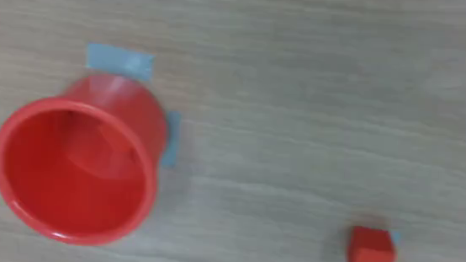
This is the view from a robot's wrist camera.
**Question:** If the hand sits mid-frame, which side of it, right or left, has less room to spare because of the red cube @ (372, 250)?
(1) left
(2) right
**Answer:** (2) right

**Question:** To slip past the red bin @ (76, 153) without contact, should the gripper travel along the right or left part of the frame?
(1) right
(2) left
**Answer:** (1) right

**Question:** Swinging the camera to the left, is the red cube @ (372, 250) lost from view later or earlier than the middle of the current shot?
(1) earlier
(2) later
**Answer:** (1) earlier

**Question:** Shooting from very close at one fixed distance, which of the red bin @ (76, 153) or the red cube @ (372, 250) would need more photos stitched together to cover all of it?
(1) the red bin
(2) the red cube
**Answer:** (1) the red bin

